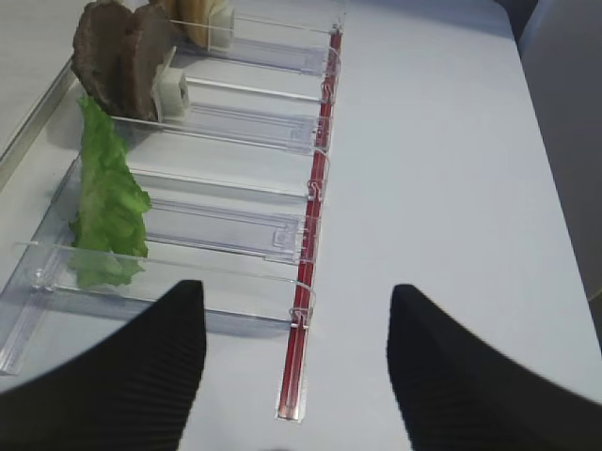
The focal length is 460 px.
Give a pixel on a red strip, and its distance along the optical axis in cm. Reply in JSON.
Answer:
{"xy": [310, 244], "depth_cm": 32.9}

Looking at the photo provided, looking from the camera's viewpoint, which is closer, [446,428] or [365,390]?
[446,428]

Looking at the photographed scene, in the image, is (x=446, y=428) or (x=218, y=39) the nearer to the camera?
(x=446, y=428)

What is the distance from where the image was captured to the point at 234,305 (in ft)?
0.986

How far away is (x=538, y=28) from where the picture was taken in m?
0.567

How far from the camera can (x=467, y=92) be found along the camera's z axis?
18.21 inches

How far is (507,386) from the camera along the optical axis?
7.2 centimetres

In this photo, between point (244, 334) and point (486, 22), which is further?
point (486, 22)

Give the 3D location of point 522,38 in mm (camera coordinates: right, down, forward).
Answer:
(275, -218, 583)

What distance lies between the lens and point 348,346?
29.6cm

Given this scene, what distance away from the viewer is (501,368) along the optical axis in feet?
0.258

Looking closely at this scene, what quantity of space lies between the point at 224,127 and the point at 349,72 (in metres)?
0.146

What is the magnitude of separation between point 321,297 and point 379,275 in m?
0.046

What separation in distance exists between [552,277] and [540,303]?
2.6 centimetres

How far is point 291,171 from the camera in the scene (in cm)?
37.4

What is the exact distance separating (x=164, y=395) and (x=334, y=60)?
427mm

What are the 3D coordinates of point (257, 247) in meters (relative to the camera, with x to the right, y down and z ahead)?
(-0.033, 0.026, 0.328)

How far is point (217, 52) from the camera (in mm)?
460
